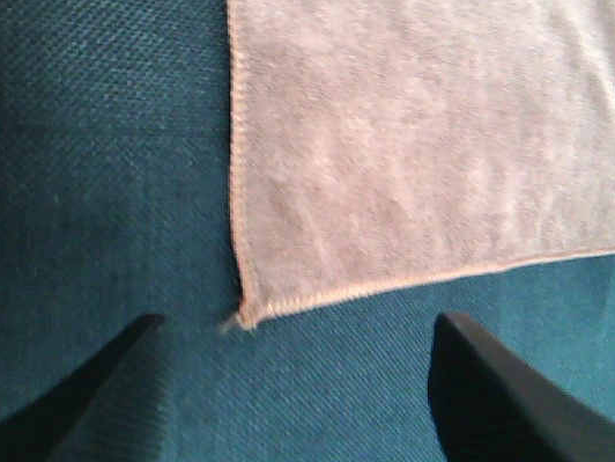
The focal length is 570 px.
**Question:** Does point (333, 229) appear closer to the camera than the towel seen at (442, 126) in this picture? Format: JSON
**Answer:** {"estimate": true}

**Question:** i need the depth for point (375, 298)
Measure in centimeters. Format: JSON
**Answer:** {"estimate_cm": 22.2}

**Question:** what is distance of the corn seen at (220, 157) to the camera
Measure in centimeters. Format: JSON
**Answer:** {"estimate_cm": null}

